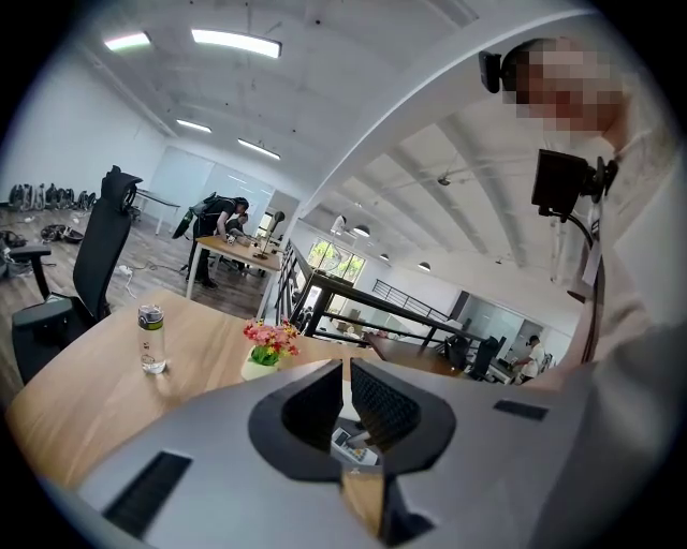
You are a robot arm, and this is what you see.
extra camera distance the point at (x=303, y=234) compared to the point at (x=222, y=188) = 234 cm.
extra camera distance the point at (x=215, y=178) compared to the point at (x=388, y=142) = 267 cm.
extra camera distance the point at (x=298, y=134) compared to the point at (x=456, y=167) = 92 cm.
